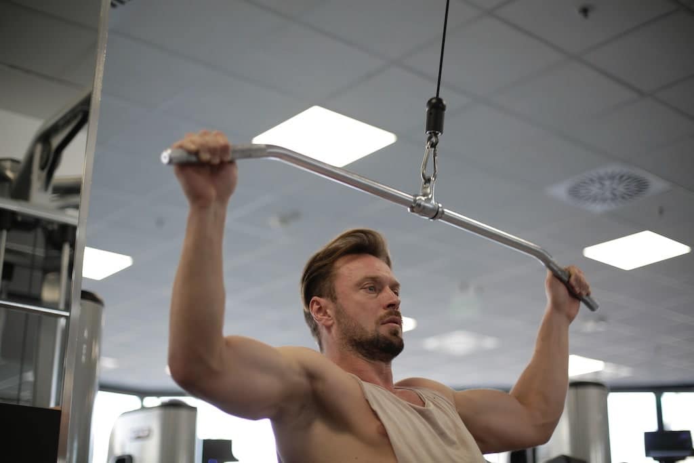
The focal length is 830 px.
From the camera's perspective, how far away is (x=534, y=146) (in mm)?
4262

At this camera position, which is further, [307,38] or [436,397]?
[307,38]

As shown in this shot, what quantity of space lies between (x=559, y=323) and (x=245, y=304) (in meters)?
5.33

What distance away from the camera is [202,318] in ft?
3.88

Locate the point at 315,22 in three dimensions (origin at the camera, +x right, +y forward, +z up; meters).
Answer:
(-0.12, 3.27, 0.82)

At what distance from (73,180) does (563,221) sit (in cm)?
380

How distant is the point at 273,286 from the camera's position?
668cm

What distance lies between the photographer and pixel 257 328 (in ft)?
26.2

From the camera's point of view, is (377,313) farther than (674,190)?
No

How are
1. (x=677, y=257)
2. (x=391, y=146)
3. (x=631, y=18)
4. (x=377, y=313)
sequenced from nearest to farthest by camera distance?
(x=377, y=313) → (x=631, y=18) → (x=391, y=146) → (x=677, y=257)

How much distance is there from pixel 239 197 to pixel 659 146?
2342 mm

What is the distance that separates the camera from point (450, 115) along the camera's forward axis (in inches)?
157

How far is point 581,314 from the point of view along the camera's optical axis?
7113 millimetres

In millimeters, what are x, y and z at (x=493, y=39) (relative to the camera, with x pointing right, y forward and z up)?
(598, 3385, 782)

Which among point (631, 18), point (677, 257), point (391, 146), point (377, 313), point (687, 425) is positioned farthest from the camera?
point (687, 425)

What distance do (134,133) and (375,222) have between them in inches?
68.5

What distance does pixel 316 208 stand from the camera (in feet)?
16.8

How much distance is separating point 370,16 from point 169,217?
2463 mm

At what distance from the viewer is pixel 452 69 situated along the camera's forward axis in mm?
3602

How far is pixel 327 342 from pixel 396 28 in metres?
1.88

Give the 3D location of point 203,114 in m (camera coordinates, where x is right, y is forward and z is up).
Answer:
(-0.69, 3.98, 0.56)

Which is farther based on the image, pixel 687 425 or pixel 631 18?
pixel 687 425

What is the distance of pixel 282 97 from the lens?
3820 mm
